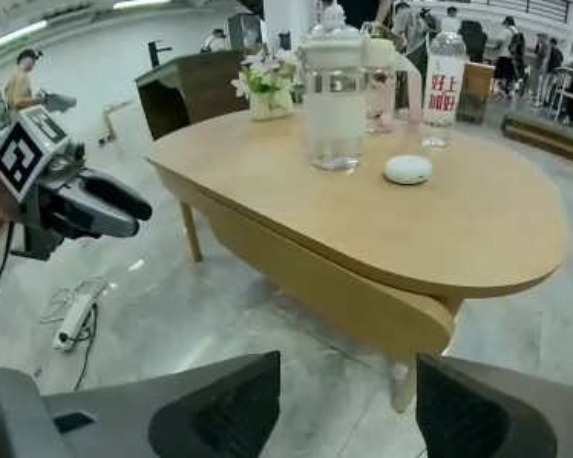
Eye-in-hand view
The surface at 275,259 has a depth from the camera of 28.7 centimetres.
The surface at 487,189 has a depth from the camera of 22.2 centimetres.
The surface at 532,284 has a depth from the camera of 11.8 centimetres.
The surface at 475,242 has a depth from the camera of 15.9 centimetres.
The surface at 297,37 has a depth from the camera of 337.4 centimetres.
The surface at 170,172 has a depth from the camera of 44.1 centimetres.
